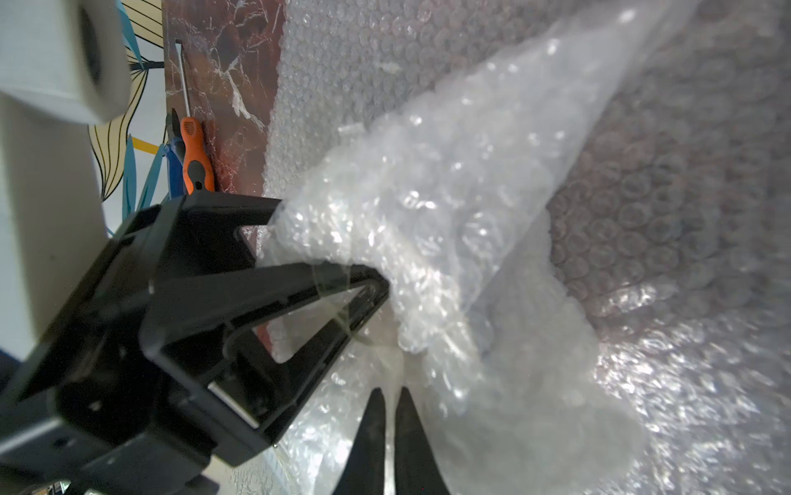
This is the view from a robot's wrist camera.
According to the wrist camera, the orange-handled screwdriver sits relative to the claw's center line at 0.01 m up.
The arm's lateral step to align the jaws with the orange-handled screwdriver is 0.23 m to the left.
